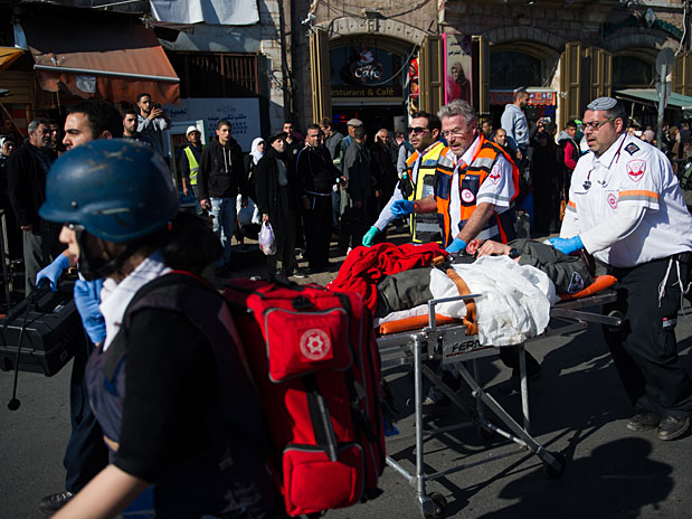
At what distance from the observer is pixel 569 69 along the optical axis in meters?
17.8

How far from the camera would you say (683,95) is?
20.0 metres

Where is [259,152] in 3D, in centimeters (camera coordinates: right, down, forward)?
(-137, -170, 989)

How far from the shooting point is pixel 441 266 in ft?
11.5

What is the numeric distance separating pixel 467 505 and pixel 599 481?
80cm

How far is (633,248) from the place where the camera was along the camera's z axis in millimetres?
3875

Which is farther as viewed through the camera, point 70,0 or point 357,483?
point 70,0

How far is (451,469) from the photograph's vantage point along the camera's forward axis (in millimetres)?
3343

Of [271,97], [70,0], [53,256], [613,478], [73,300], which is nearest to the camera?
[73,300]

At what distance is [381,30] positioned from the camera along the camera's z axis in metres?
15.6

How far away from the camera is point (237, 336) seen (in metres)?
1.54

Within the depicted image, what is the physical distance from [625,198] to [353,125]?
6961 millimetres

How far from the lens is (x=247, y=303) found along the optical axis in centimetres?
165

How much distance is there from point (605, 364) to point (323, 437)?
14.4ft

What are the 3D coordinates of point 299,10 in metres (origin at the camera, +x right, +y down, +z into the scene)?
(-1.11, -5.86, 14.62)

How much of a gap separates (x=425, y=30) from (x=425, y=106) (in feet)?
6.43

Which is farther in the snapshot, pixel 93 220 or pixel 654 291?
pixel 654 291

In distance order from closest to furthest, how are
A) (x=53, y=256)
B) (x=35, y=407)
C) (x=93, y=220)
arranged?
(x=93, y=220) < (x=35, y=407) < (x=53, y=256)

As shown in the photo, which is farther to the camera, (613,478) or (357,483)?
(613,478)

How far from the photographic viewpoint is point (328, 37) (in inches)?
583

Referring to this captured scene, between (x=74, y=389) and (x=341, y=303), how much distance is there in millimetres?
2053

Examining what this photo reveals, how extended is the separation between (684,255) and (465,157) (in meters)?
1.61

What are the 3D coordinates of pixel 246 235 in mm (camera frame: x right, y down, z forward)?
(-1633, -394, 10173)
